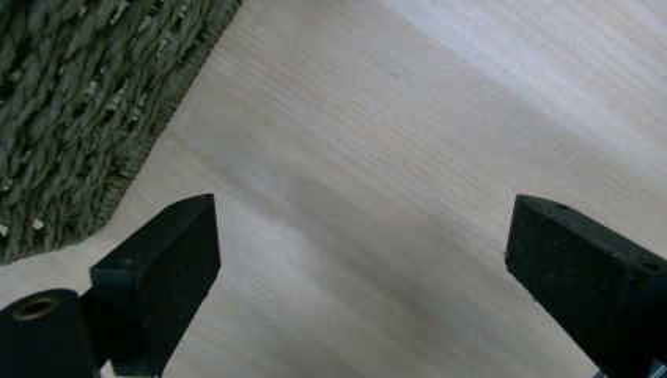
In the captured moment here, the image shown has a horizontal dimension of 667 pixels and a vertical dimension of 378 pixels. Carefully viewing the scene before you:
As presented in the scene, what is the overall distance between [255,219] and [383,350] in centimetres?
7.2

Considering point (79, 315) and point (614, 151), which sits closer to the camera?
point (79, 315)

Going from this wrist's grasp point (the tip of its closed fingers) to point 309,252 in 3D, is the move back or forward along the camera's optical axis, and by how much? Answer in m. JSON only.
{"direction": "forward", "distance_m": 0.021}

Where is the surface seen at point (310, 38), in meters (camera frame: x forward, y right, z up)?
(0.124, -0.008, 0.055)

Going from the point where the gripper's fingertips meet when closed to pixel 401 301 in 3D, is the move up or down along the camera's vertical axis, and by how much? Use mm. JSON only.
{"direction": "down", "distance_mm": 37}

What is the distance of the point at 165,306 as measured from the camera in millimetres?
66

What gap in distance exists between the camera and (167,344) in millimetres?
68

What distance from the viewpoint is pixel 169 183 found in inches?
5.35

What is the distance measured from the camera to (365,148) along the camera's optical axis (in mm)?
126

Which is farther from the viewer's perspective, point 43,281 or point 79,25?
point 43,281

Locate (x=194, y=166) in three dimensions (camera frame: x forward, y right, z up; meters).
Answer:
(0.134, -0.054, 0.009)

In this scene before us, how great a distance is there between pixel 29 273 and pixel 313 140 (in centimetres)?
13.7

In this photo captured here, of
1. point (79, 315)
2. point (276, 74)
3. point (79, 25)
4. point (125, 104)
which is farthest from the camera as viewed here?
point (276, 74)

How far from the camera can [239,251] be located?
0.446 feet

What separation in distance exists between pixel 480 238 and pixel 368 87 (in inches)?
2.72

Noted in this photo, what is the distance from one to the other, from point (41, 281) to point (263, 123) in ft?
0.39

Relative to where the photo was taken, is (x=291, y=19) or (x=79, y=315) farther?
(x=291, y=19)

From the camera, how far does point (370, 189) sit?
5.04 inches

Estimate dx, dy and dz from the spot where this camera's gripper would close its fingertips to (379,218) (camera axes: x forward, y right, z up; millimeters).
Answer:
(16, 9, -5)

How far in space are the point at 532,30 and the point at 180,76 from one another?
0.405ft

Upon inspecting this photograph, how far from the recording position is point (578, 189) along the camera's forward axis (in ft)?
0.40

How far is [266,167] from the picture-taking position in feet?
0.43

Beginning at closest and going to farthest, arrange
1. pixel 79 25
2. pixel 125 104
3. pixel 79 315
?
pixel 79 315, pixel 79 25, pixel 125 104

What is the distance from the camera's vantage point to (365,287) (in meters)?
0.13

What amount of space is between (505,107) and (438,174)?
3.3cm

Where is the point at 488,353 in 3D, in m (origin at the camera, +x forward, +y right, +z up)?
(0.130, 0.060, -0.063)

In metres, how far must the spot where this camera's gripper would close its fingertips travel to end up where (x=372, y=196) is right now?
0.02
